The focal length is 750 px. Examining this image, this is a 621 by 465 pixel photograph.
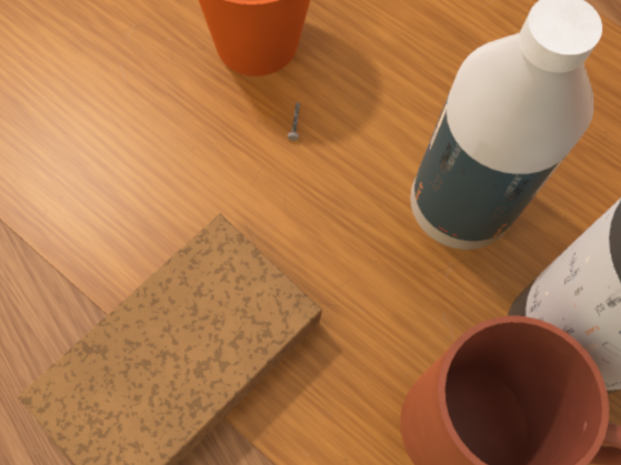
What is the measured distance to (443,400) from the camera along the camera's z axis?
33.3 cm

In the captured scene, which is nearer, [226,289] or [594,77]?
[226,289]

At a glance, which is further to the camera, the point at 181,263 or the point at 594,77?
the point at 594,77

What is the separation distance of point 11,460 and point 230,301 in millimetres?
156

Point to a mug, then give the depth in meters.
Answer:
[513, 411], 0.437 meters

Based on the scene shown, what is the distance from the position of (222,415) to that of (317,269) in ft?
0.35

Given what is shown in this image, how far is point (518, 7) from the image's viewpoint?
21.43 inches

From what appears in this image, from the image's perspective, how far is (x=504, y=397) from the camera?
0.44 metres

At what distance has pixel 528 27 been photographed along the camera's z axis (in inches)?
12.53

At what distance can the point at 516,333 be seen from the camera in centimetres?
36.5

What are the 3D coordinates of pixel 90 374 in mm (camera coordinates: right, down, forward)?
(-121, 78, 406)

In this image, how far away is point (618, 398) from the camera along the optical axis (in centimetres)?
44.6

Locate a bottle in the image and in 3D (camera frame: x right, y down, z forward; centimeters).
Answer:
[508,124], at (9.0, -4.9, 35.0)

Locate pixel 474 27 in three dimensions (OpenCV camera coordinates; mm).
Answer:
(115, -144, 537)

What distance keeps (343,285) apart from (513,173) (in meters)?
0.13

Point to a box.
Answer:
(170, 362)

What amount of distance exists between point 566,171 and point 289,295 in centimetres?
20.5

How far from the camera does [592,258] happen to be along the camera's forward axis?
1.096ft

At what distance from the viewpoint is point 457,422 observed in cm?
43.3
